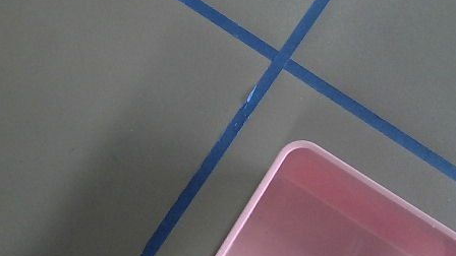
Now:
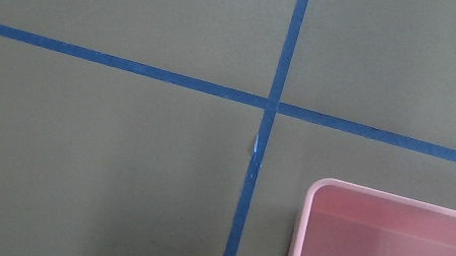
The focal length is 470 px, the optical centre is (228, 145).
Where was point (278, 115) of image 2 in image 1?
[284, 71]
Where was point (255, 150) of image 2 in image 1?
[249, 100]
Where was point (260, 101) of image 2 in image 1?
[270, 51]
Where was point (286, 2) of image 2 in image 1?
out of view
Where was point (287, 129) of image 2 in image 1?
[288, 89]
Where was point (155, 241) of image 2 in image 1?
[117, 157]
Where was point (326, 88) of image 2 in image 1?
[341, 60]
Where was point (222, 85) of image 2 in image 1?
[236, 23]
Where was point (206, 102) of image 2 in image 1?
[214, 34]
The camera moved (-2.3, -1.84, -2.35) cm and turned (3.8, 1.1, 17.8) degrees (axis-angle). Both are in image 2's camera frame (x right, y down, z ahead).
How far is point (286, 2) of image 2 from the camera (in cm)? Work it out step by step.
Same point in image 1: out of view, so can't triangulate
Depth ≈ 43.2 cm
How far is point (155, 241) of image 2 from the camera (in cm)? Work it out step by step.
Same point in image 1: (117, 157)
Lens distortion: small
Corrected for the turn = (117, 157) rotated by (-3.8, -1.1, -17.8) degrees = (121, 223)
Shift in x = 121 - 155 = -34 px
Pixels from centre = 121 - 228 = -107 px
Depth = (focal length × move right - pixels from centre × move ahead) / shift = (470 × (-2.3) - (-107) × (-2.35)) / (-34) = (-1081 - 251.45) / (-34) = -1332.45 / (-34) = 39.2 cm
